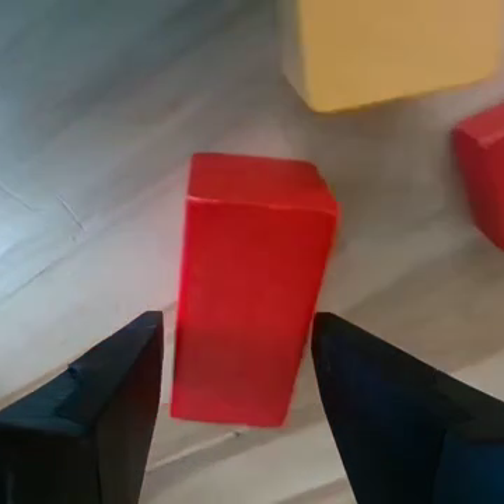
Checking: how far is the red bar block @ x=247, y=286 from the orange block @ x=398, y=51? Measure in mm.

50

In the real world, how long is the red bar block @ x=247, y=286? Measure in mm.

66

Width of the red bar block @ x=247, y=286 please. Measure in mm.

29

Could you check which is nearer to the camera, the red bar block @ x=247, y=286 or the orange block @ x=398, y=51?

orange block

